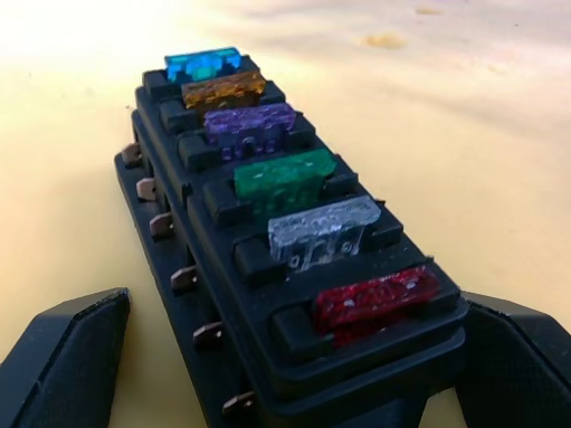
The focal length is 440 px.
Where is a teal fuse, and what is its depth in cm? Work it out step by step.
Pixel: (210, 64)
Endpoints: (167, 71), (240, 60)
Span in the image = sqrt((240 - 167)^2 + (71 - 60)^2) = 74 px
Real span ≈ 2.0 cm
Depth = focal length * real span / span in the image = 440 * 2.0 / 74 = 11.9 cm
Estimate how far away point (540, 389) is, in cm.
6.6
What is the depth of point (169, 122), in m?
0.105
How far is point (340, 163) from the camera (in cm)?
9.7
